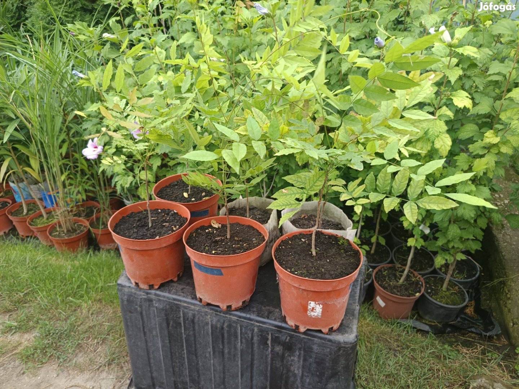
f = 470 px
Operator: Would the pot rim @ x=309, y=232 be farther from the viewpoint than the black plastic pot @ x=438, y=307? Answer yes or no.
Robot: No.
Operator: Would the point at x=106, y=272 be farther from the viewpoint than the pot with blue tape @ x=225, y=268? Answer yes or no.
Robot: Yes.
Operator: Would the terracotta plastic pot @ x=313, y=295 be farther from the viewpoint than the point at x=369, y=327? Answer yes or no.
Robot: No.
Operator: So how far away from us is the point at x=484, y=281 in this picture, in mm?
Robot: 1783 millimeters.
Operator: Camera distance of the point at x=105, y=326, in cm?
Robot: 160.0 centimeters.
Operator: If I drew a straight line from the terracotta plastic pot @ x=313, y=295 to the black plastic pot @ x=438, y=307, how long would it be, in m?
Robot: 0.847 meters.
